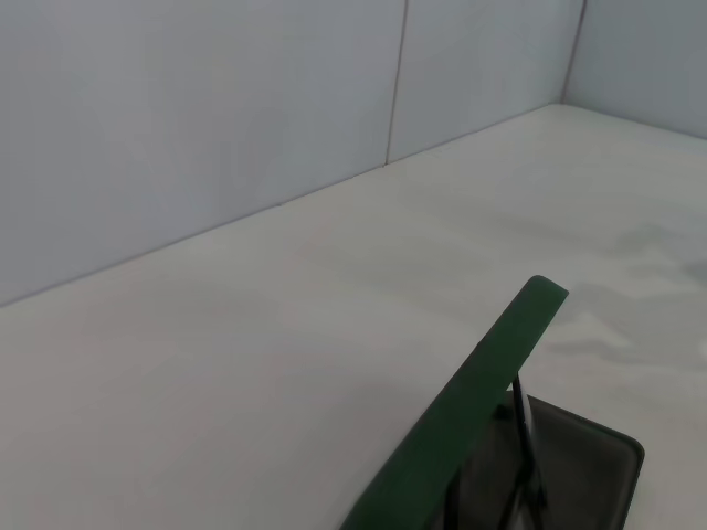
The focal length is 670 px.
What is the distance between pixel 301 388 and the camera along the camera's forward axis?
1.085ft

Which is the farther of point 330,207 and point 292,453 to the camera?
point 330,207

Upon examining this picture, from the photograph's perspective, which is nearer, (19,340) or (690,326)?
(19,340)

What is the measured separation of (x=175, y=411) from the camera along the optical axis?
309 millimetres

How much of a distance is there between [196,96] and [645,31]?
60.0 cm

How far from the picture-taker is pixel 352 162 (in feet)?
1.882

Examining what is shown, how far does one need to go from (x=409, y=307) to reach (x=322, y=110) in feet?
0.616

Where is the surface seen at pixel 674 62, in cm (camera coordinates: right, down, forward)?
(37.6, -23.6, 77.9)

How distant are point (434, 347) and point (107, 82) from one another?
0.227 m

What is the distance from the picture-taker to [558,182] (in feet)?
2.025

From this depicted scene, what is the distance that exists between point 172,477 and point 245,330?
10.8cm

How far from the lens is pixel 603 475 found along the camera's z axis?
0.294 m

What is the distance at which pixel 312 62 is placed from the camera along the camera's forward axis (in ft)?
1.575

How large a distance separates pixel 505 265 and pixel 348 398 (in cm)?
18.8

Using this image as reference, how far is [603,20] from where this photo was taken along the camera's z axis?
0.807 meters

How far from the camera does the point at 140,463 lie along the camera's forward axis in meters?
0.280

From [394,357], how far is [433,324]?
43 mm

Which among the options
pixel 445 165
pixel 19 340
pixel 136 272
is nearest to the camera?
pixel 19 340

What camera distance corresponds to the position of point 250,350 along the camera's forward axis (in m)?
0.354

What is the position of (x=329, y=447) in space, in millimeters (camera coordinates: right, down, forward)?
(-7, 79, 297)

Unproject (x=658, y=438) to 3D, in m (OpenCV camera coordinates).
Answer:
(0.148, 0.081, 0.322)

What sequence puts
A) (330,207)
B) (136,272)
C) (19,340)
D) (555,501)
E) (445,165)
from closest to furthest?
(555,501) → (19,340) → (136,272) → (330,207) → (445,165)

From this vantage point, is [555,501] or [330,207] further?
[330,207]
